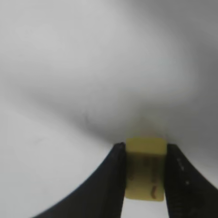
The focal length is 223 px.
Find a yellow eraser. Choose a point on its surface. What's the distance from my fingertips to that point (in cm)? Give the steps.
Where the fingertips would meet: pixel (145, 166), depth: about 12.0 cm
Yellow eraser: pixel (145, 168), depth: about 11.3 cm
Forward = object depth - fingertip depth = 11.3 - 12.0 = -0.7 cm
Right of the fingertips: about 0.0 cm
Down from the fingertips: about -0.1 cm
Distance = sqrt(forward^2 + right^2 + down^2) = sqrt((-0.7)^2 + 0.0^2 + (-0.1)^2) = 0.7 cm
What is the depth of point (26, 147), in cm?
14.1
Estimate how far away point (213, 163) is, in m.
0.14
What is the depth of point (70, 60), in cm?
11.4
